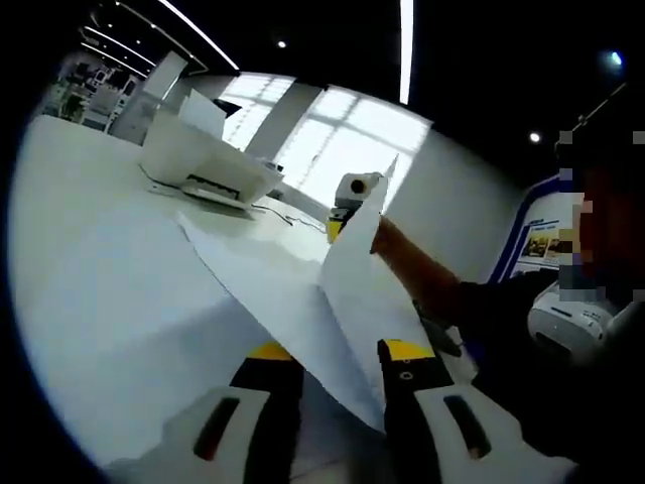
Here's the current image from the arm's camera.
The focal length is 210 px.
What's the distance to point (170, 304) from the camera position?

12.3 cm

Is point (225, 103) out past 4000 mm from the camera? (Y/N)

N

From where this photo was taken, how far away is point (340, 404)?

12.7 cm

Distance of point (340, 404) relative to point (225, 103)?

317.6 cm

